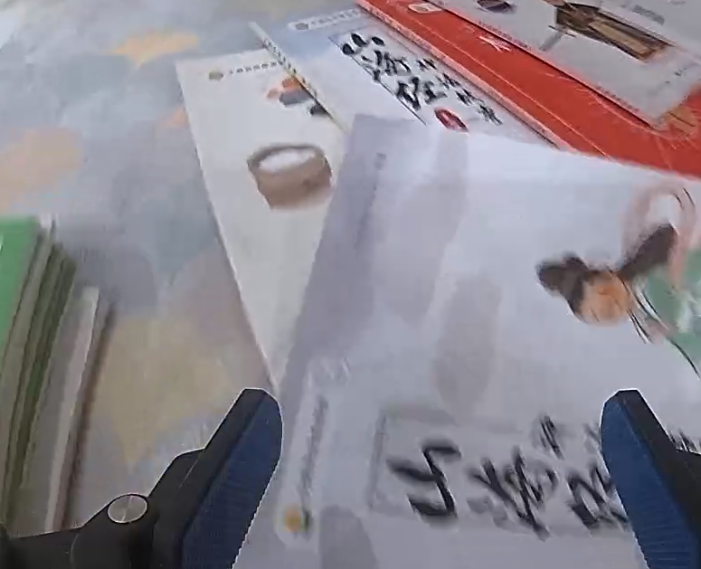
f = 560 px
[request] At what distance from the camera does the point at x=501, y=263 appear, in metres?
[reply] 0.190
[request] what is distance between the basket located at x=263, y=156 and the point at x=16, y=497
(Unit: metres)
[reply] 0.159
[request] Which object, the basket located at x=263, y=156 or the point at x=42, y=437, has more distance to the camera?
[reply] basket located at x=263, y=156
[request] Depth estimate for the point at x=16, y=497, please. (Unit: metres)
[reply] 0.133
